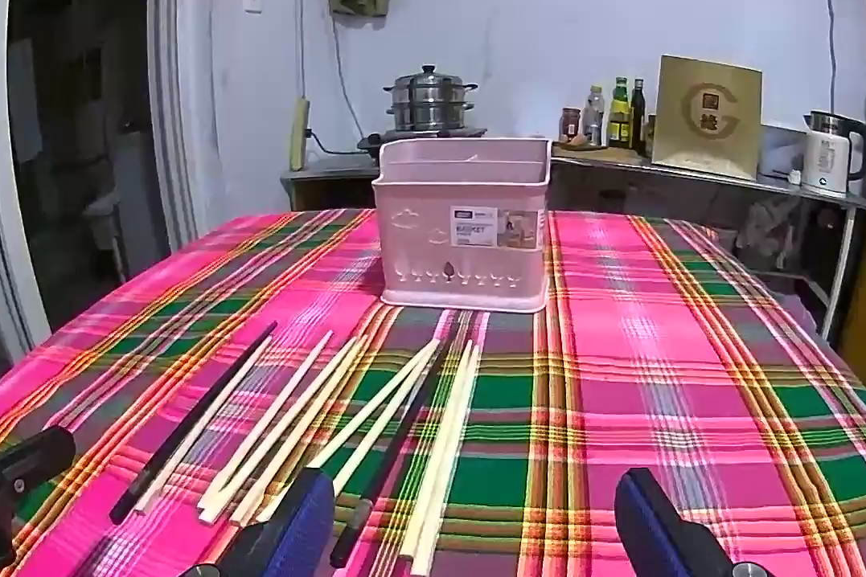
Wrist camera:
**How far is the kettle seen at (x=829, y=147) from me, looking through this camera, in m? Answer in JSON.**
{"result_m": 0.997}

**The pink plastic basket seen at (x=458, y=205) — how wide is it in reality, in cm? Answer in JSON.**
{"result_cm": 14.0}

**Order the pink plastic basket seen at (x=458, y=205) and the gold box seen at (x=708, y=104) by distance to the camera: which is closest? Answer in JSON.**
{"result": "pink plastic basket"}

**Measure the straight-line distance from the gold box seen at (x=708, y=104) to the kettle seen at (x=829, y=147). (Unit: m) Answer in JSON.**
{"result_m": 0.371}

